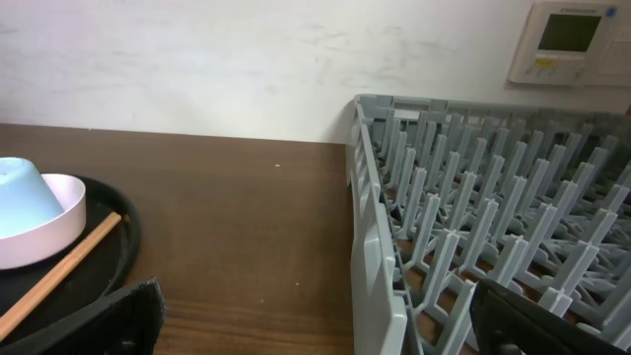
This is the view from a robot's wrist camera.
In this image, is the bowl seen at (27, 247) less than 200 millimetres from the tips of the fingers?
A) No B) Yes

A) No

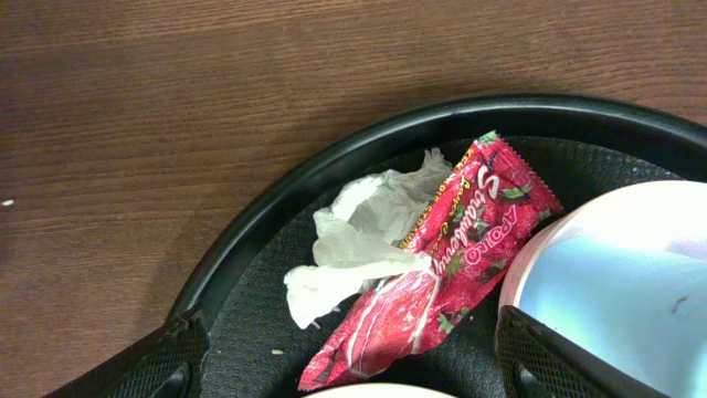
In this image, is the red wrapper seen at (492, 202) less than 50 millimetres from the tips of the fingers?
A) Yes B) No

B) No

